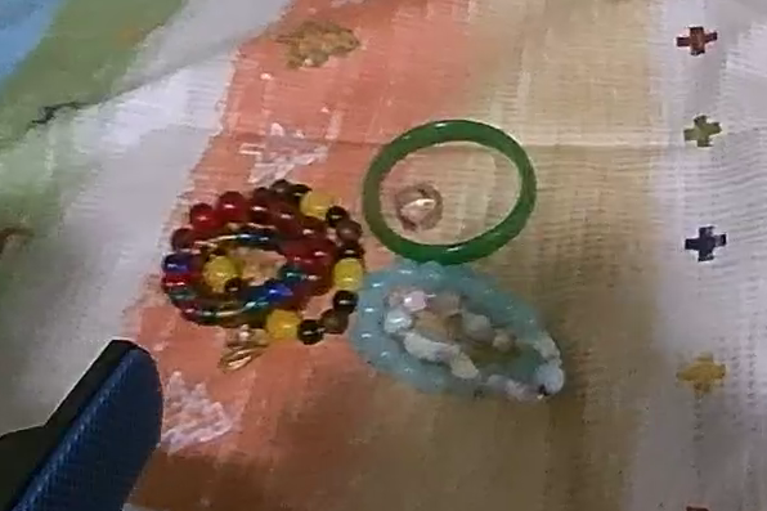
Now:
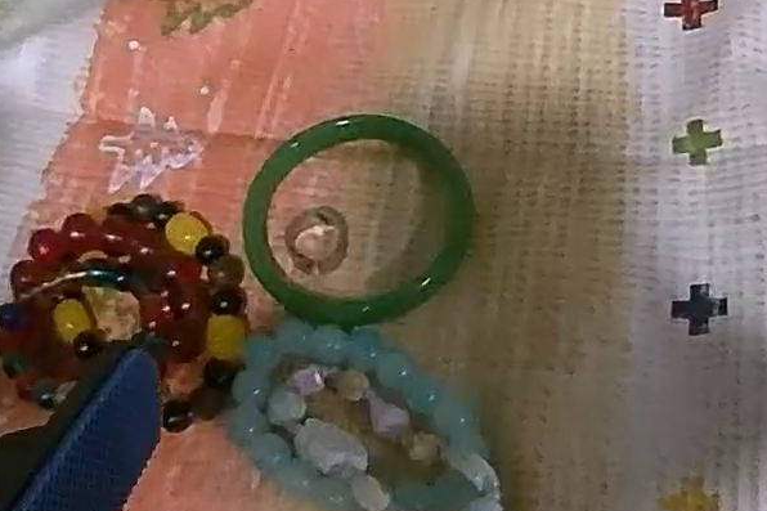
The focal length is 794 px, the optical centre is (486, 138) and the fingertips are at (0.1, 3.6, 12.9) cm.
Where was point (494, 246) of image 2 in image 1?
[552, 208]
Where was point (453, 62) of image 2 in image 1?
[517, 84]
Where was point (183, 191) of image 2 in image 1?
[311, 179]
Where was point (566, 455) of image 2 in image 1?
[609, 341]
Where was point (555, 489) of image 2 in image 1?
[601, 364]
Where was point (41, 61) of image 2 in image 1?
[187, 90]
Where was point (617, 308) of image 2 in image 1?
[644, 245]
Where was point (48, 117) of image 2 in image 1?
[194, 131]
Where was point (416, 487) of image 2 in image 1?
[497, 365]
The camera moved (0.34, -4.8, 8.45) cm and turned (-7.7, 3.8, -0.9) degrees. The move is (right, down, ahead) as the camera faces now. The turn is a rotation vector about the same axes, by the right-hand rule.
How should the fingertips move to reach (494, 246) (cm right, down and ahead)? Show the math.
Same point in image 1: (552, 208)
Lens distortion: small
With the camera's turn undone = (552, 208) rotated by (7.7, -3.8, 0.9) degrees = (499, 102)
Disparity in y = 102 - 246 = -144 px
Pixels from centre = 102 - 138 = -36 px
Depth = (focal length * move down - pixels from centre * move ahead) / disparity = (794 * (-4.8) - (-36) * 8.45) / (-144) = (-3811.2 - (-304.2)) / (-144) = -3507 / (-144) = 24.4 cm
Right of the camera = (x - centre x) * depth / focal length = (494 - 486) * 24.4 / 794 = 0.2 cm
Down from the camera = (y - centre y) * depth / focal length = (246 - 138) * 24.4 / 794 = 3.3 cm
Offset = (right, down, depth) - fingertips = (0.2, 3.3, 24.4) - (0.1, 3.6, 12.9) = (0.1, -0.3, 11.5) cm
Between the fingers? no
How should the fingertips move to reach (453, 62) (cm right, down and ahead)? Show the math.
Same point in image 1: (517, 84)
Lens distortion: small
With the camera's turn undone = (517, 84) rotated by (7.7, -3.8, 0.9) degrees = (466, -25)
Disparity in y = -25 - 62 = -87 px
Pixels from centre = -25 - 138 = -163 px
Depth = (focal length * move down - pixels from centre * move ahead) / disparity = (794 * (-4.8) - (-163) * 8.45) / (-87) = (-3811.2 - (-1377.35)) / (-87) = -2433.85 / (-87) = 28.0 cm
Right of the camera = (x - centre x) * depth / focal length = (453 - 486) * 28.0 / 794 = -1.2 cm
Down from the camera = (y - centre y) * depth / focal length = (62 - 138) * 28.0 / 794 = -2.7 cm
Offset = (right, down, depth) - fingertips = (-1.2, -2.7, 28.0) - (0.1, 3.6, 12.9) = (-1.3, -6.3, 15.1) cm
Between the fingers? no
